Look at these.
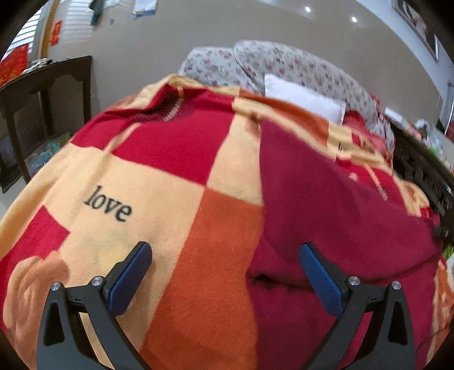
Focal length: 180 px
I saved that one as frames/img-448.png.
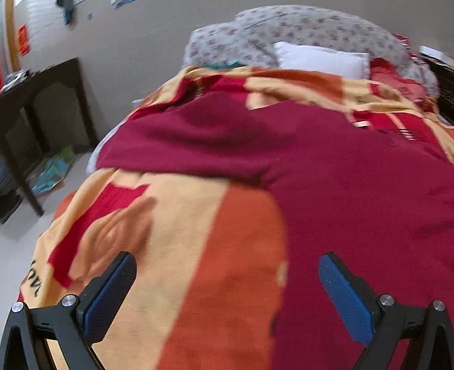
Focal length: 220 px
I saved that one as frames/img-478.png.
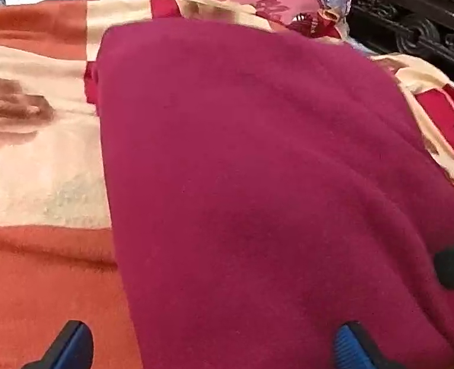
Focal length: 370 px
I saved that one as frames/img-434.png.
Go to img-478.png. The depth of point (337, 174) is 24 cm.
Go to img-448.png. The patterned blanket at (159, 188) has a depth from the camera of 15 cm.
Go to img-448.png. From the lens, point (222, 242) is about 14 cm away.
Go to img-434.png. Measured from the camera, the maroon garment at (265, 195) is 13 cm away.
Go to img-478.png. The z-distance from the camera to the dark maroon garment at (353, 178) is 24 cm.
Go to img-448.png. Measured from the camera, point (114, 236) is 11 cm away.
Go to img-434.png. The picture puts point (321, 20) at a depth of 79 cm.
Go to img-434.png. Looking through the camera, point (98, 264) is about 16 cm away.
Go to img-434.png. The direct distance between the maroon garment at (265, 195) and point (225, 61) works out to 8 cm.
